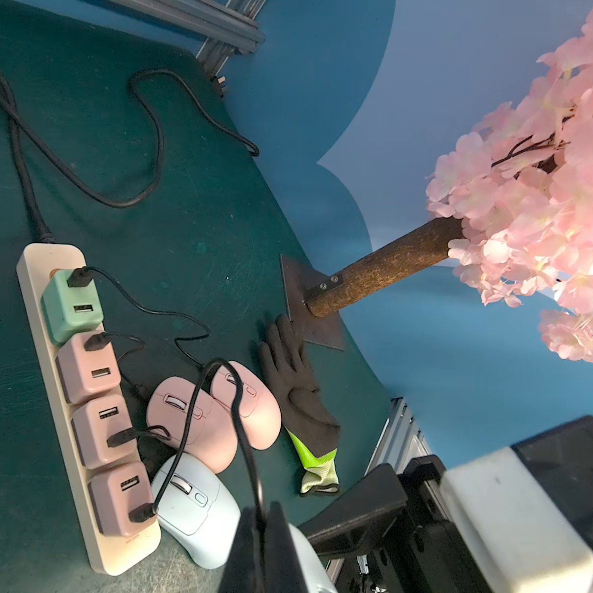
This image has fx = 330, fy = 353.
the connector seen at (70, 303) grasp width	4.1 centimeters
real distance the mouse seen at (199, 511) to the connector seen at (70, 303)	18.9 centimeters
